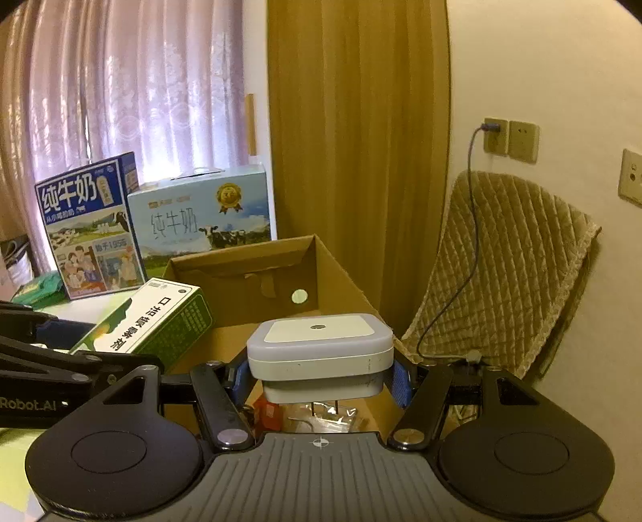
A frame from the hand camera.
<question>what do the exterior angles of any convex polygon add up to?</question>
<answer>they always add up to 360 degrees, taking one at each corner.</answer>
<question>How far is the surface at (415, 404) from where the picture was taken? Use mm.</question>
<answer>68 mm</answer>
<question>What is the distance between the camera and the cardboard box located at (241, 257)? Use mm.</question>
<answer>396 mm</answer>
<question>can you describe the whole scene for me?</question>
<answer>a black gripper is holding a white plastic item over an open cardboard box with some shiny packaging inside. several printed cartons stand to the left near a curtained window, with a wooden panel behind. on the right there's a quilted beige chair back and a cable plugged into a wall outlet.</answer>
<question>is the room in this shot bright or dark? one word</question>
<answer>bright</answer>
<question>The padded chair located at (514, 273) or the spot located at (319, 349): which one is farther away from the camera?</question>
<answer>The padded chair</answer>
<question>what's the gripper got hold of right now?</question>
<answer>a white rounded plastic object</answer>
